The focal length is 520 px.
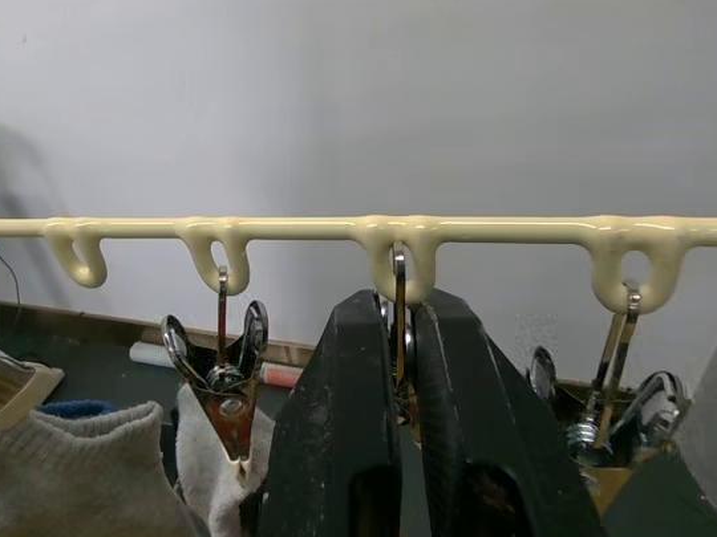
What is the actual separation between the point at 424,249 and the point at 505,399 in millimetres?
37

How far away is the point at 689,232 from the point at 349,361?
0.07m

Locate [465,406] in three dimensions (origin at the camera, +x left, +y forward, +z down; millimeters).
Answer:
(-14, 67, 18)

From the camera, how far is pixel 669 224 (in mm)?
99

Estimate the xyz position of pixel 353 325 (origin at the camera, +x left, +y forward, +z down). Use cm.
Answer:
(0.1, 8.3, 0.9)

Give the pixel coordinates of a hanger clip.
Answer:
[397,318]

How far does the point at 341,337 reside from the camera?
8.0 centimetres

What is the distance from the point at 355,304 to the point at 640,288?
0.06 m

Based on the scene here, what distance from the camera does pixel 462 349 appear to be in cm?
7.7

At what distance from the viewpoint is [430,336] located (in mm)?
82

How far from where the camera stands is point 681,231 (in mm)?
98

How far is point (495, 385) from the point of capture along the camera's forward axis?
0.07 m

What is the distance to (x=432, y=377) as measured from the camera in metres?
0.08

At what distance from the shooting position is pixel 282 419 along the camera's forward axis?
7.0 centimetres
